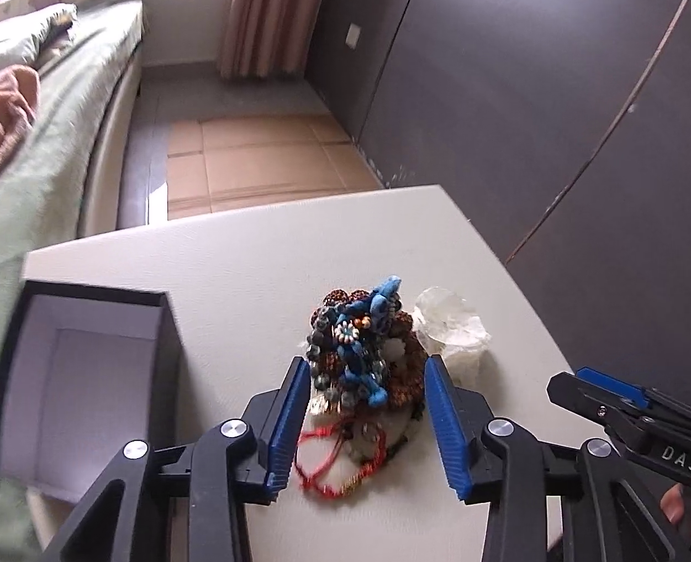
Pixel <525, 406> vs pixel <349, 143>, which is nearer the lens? pixel <525, 406>
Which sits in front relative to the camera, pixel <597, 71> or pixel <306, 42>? pixel <597, 71>
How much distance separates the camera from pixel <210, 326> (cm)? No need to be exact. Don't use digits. twenty-two centimetres
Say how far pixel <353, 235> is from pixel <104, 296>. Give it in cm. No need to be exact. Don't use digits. twenty-one centimetres
